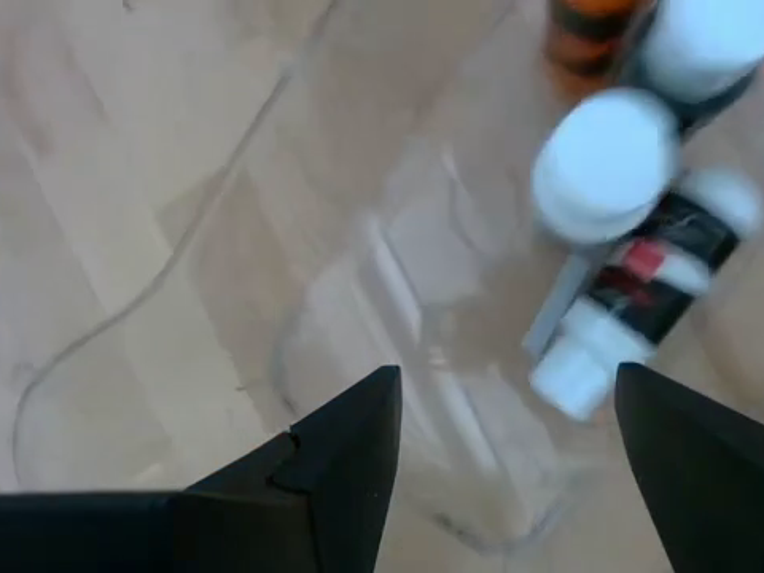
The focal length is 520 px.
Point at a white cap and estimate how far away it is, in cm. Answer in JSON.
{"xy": [572, 379], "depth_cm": 17.6}
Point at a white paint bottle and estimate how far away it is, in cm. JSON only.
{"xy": [656, 272], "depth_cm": 17.1}
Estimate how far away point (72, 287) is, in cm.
24.2
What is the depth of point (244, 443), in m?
0.231
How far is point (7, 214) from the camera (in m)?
0.247
